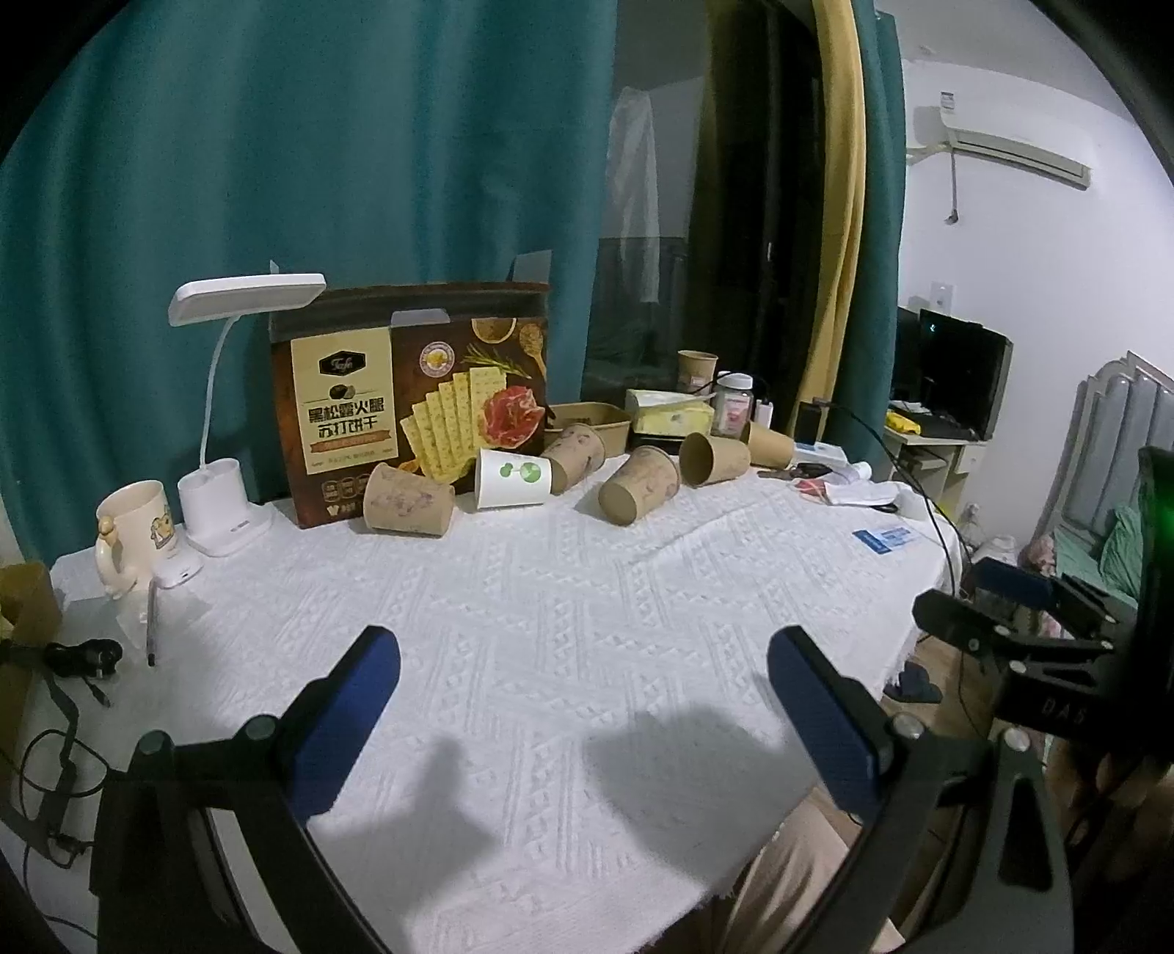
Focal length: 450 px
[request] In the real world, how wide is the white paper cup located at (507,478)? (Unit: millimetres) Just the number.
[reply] 60
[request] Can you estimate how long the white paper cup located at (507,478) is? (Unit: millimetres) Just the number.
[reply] 88
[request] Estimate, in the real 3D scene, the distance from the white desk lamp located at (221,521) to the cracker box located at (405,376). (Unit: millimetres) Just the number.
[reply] 281
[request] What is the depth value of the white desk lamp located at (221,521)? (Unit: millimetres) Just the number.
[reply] 401
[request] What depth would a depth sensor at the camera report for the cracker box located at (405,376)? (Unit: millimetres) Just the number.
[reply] 458
